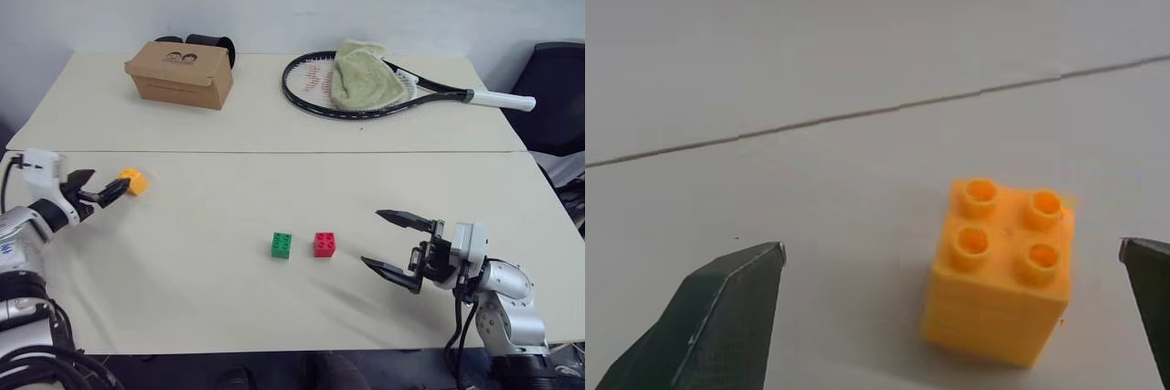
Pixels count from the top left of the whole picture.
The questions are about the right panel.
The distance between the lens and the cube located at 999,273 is 106 millimetres.
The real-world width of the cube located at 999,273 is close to 29 millimetres.
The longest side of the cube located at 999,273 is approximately 43 millimetres.
